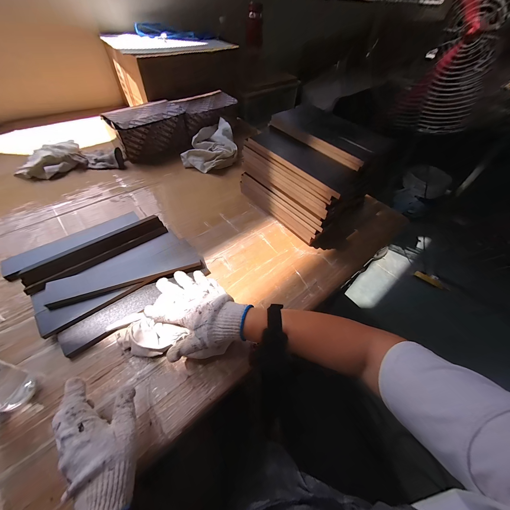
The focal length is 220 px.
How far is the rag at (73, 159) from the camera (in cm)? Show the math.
Edges: (14, 174), (124, 158)
Actual span ≈ 35.6 cm
Span in pixels = √((124 - 14)² + (174 - 158)²) = 111 px
Depth = focal length · actual span / span in pixels = 220 · 35.6 / 111 = 70.6 cm
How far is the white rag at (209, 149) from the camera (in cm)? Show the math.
Edges: (180, 157), (234, 140)
Actual span ≈ 20.4 cm
Span in pixels = √((234 - 180)² + (157 - 140)²) = 57 px
Depth = focal length · actual span / span in pixels = 220 · 20.4 / 57 = 78.7 cm
